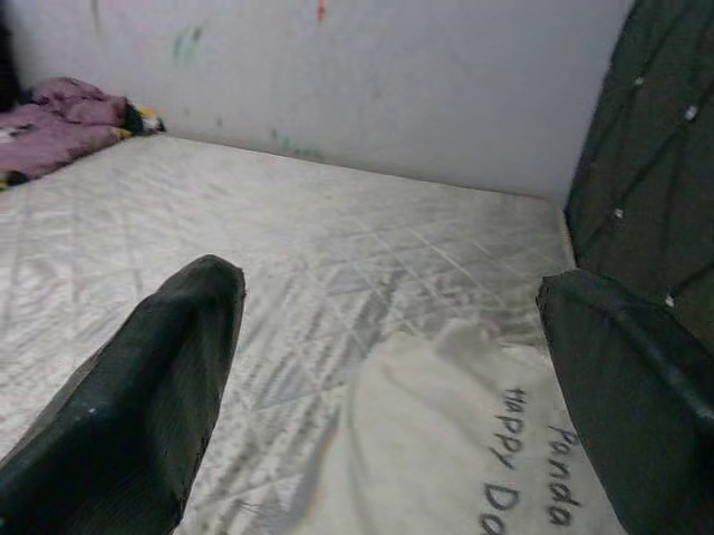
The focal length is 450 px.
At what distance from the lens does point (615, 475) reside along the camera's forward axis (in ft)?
0.251

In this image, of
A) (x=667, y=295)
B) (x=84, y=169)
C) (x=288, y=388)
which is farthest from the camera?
(x=84, y=169)

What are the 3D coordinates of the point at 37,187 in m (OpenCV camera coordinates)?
(-0.778, -0.180, 1.093)

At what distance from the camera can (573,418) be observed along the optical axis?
0.297 feet

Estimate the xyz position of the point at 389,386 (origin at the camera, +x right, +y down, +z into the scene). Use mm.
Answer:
(29, 117, 426)

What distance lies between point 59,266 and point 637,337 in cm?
94.5

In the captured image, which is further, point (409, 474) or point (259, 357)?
point (259, 357)

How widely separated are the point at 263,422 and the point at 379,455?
256mm

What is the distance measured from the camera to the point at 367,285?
815 mm

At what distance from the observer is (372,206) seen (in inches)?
43.10

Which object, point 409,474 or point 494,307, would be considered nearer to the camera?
point 409,474

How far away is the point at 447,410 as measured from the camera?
38.7 cm

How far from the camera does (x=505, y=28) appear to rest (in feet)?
3.330

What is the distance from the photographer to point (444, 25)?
1.062 m

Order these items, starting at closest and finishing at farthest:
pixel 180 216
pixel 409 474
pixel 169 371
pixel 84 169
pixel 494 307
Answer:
pixel 169 371
pixel 409 474
pixel 494 307
pixel 180 216
pixel 84 169

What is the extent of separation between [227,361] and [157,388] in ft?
0.113

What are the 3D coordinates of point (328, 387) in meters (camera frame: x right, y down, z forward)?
(-0.041, 0.169, 0.612)

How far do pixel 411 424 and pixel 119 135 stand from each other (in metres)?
1.373

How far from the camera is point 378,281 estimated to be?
83.0 centimetres

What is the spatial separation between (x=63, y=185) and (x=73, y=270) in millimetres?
427

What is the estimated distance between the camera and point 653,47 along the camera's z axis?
726 mm

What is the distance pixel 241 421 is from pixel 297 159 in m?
0.926
